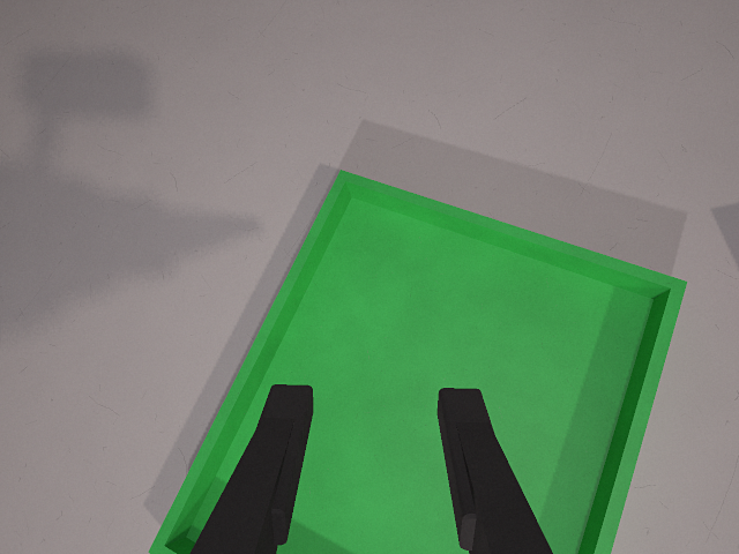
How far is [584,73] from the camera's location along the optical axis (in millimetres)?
287

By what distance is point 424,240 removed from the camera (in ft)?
0.872

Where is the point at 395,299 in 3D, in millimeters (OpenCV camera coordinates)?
(14, 12, 257)

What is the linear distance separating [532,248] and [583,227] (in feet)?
0.127

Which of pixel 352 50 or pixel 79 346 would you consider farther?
pixel 352 50

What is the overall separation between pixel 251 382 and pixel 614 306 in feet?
0.624

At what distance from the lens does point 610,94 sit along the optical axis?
0.919 feet

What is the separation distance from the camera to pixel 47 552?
24.6 cm

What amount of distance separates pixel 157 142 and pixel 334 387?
0.688 feet

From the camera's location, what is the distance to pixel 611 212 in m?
0.257

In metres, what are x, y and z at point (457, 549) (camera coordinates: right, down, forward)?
(0.041, 0.126, 0.216)

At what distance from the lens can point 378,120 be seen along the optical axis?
0.299 m

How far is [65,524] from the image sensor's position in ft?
0.818

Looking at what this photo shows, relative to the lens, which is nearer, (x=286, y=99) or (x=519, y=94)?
(x=519, y=94)

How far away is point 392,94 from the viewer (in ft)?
0.997

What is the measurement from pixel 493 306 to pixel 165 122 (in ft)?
0.829

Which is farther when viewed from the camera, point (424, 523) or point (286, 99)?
point (286, 99)
